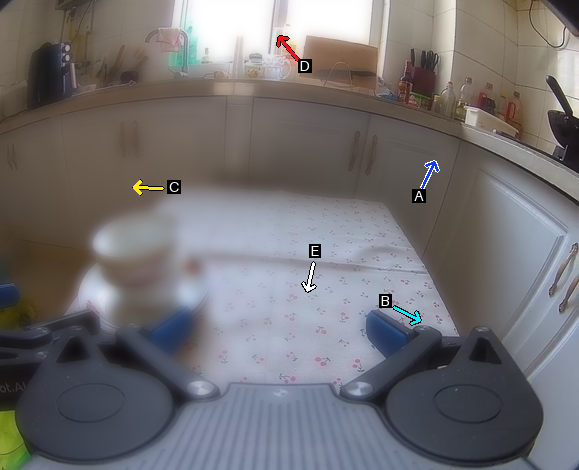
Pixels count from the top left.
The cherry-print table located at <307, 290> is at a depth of 0.384 metres.
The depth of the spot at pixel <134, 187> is 0.935 metres.
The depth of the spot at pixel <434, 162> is 0.838 metres.
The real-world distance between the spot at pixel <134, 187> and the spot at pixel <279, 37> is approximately 0.932 metres.
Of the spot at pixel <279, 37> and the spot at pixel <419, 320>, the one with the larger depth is the spot at pixel <279, 37>.
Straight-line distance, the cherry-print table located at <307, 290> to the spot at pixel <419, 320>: 0.169 metres.
